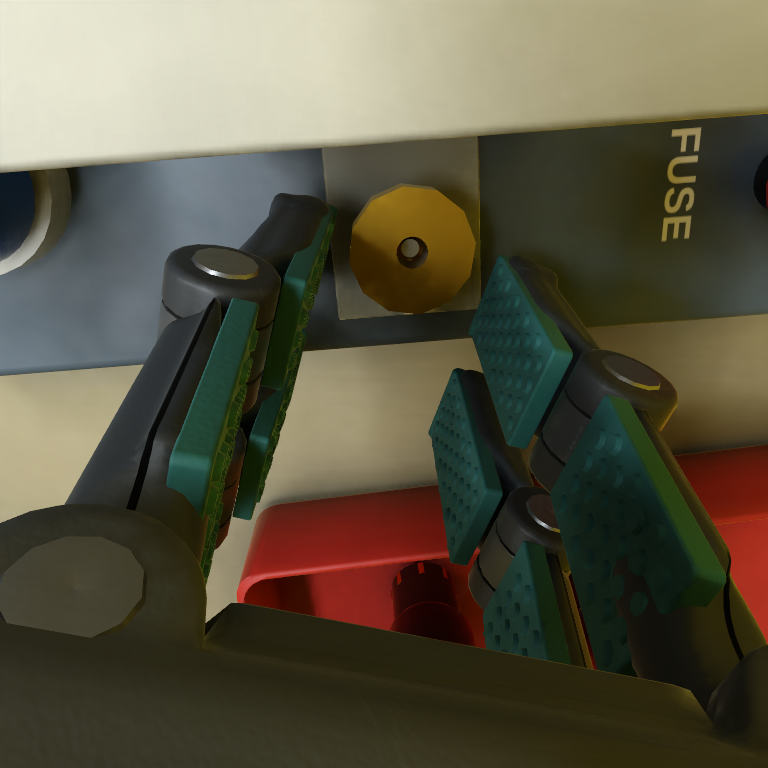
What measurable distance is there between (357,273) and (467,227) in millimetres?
25

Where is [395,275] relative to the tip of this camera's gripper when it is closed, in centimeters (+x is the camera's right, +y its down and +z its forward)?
(0.2, -1.9, 0.1)

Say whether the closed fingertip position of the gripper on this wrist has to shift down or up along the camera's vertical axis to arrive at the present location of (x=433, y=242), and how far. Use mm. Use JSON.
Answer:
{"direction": "up", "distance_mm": 26}

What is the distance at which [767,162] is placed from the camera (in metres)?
0.143

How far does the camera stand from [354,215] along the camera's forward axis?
0.143 meters

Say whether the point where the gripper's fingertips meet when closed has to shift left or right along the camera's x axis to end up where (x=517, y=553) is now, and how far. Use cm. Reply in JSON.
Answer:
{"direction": "right", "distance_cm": 2.2}

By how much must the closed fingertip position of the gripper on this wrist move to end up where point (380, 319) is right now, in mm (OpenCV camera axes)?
(-2, -13, 27)

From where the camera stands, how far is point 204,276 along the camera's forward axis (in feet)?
0.261

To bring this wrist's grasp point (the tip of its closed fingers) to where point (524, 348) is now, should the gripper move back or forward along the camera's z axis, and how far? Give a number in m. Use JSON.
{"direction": "back", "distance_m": 0.022}

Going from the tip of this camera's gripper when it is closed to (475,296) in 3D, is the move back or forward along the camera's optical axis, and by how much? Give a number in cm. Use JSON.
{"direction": "forward", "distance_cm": 2.3}

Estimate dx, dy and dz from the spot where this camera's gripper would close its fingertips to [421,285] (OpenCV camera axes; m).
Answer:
(0.007, -0.017, 0.002)

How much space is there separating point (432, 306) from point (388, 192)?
0.026 meters

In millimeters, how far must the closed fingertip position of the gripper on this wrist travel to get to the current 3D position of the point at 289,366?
34

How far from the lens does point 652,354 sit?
222 millimetres

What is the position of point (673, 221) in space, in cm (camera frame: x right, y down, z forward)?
(7.1, -4.0, 14.9)

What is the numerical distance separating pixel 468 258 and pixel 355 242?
24 mm

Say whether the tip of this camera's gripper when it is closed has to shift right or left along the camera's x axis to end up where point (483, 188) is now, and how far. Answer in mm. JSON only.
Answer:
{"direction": "right", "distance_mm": 23}

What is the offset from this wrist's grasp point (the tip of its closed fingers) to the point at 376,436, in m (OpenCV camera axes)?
(-0.004, 0.024, 0.101)

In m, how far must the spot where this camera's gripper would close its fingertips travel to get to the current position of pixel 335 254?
0.035

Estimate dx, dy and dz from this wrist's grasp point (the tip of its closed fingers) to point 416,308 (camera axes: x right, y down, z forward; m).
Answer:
(0.006, -0.013, 0.004)
